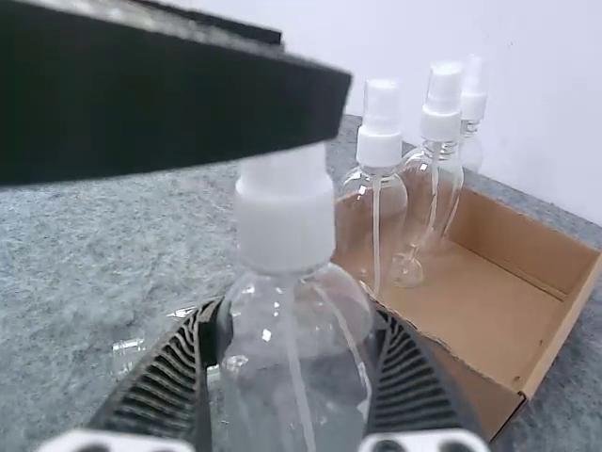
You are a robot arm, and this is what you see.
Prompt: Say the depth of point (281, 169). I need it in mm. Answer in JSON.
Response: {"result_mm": 93}

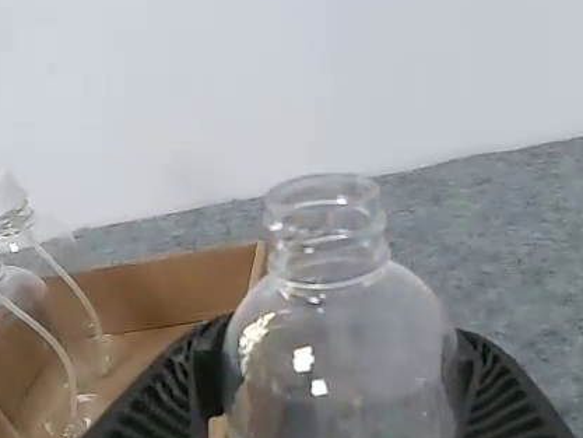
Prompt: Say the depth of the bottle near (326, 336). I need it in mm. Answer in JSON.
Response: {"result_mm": 107}

